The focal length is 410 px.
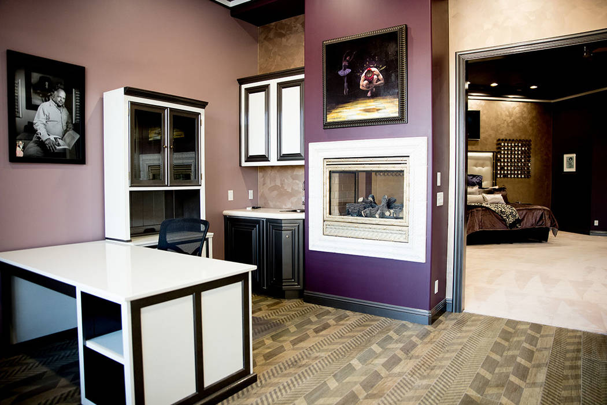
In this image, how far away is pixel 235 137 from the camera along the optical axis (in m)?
4.62

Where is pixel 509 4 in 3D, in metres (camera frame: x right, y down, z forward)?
(1.67, -1.61, 3.29)

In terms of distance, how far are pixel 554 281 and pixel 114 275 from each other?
15.3 ft

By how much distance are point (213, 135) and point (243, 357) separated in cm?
272

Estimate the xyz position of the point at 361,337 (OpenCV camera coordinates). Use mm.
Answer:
(427, 991, 2988)

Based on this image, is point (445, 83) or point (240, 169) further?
point (240, 169)

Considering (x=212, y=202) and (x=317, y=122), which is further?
(x=212, y=202)

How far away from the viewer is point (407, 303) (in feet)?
10.9

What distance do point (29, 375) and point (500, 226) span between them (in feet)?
23.0

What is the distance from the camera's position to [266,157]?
173 inches

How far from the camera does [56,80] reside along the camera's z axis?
303 cm

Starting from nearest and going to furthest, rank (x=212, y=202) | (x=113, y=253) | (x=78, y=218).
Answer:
(x=113, y=253) < (x=78, y=218) < (x=212, y=202)

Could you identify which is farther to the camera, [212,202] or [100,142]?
[212,202]

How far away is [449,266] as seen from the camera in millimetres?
3646

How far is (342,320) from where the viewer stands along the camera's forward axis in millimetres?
3334

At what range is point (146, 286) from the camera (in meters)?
1.80

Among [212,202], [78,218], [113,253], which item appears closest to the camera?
[113,253]

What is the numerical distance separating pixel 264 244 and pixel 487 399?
7.92 ft

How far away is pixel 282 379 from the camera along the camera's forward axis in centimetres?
234

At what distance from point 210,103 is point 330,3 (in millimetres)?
1591

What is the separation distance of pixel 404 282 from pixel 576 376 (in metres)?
1.27

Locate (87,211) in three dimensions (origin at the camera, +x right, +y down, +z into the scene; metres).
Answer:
(-1.73, 0.07, 3.24)

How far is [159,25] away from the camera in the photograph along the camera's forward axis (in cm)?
382
